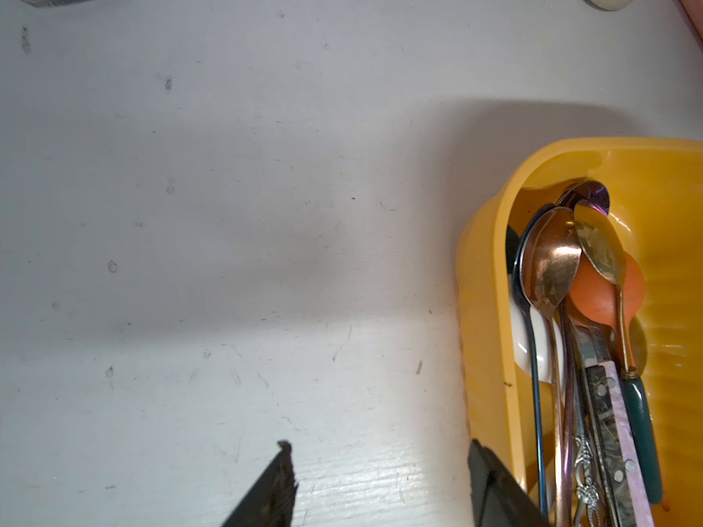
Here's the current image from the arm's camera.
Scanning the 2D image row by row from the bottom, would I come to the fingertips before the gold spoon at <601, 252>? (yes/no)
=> Yes.
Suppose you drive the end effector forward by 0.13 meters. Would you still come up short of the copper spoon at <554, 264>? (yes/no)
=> No.
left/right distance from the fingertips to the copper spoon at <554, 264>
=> 9.4 centimeters to the right or so.
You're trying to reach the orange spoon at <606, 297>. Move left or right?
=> That's right.
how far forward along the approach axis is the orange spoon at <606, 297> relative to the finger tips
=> 9.6 centimeters more.
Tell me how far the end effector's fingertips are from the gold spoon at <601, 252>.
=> approx 16.0 centimeters
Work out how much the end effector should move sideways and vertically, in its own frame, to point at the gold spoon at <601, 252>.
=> You'd move 12.1 centimeters to the right and 2.1 centimeters up.
